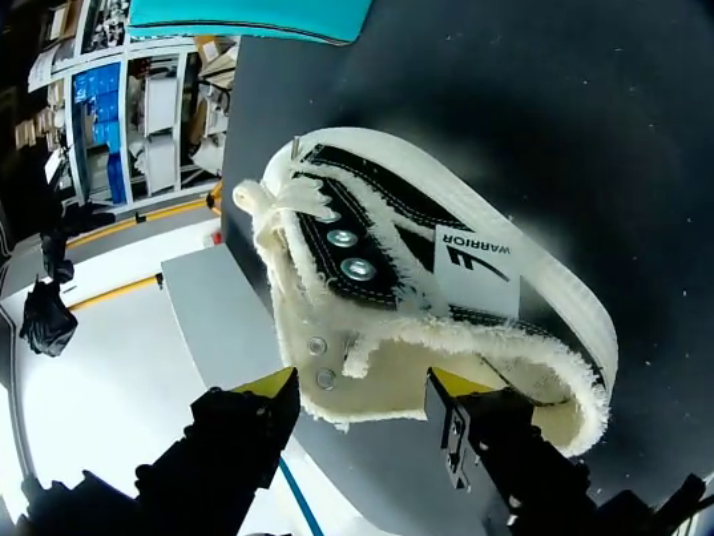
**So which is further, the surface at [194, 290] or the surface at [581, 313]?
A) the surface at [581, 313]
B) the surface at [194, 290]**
B)

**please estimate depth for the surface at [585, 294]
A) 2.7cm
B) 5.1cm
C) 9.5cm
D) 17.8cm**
C)

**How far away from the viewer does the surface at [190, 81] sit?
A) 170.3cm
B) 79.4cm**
A)

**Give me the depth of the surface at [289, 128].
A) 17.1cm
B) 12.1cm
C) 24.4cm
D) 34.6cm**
C)

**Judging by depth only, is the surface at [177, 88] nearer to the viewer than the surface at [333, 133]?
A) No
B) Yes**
A)

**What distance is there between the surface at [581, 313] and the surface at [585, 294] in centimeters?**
1.6cm

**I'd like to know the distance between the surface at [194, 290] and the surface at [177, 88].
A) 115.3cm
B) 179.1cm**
B)

